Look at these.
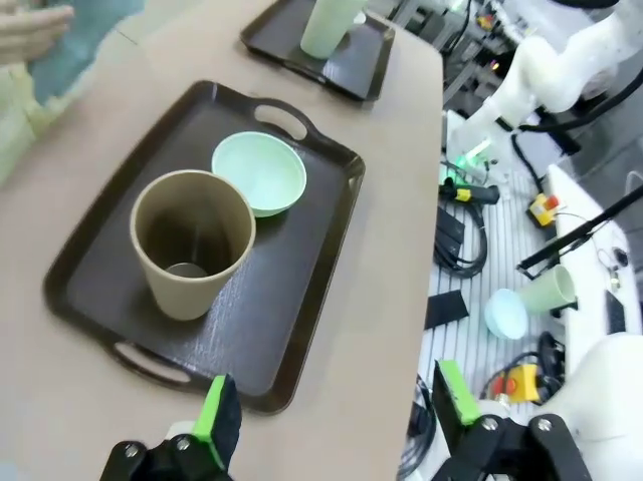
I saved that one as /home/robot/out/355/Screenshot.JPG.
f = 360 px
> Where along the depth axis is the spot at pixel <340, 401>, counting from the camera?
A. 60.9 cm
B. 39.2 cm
B. 39.2 cm
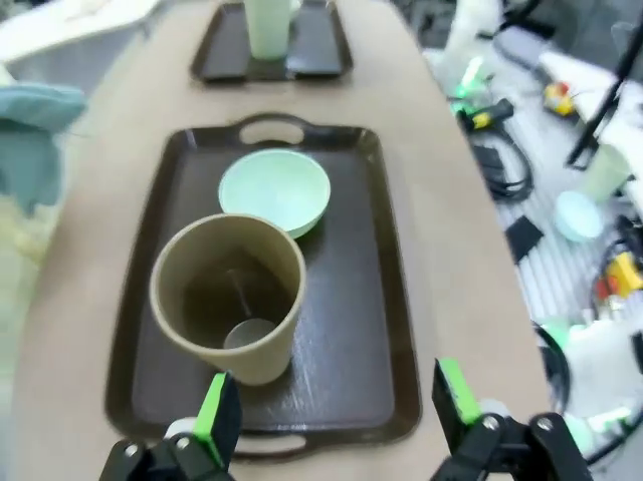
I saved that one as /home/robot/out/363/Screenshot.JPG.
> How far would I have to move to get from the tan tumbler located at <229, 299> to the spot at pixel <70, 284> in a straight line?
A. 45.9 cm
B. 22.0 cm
B. 22.0 cm
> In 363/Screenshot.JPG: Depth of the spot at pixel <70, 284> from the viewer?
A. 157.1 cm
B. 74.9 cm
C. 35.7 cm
C. 35.7 cm
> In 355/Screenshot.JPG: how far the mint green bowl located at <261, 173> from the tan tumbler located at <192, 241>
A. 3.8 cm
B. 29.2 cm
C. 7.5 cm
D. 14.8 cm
D. 14.8 cm
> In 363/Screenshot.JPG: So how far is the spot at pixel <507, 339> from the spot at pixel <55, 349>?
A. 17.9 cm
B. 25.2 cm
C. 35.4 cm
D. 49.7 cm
D. 49.7 cm
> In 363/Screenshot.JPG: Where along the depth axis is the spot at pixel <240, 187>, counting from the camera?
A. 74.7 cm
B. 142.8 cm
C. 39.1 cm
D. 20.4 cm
C. 39.1 cm
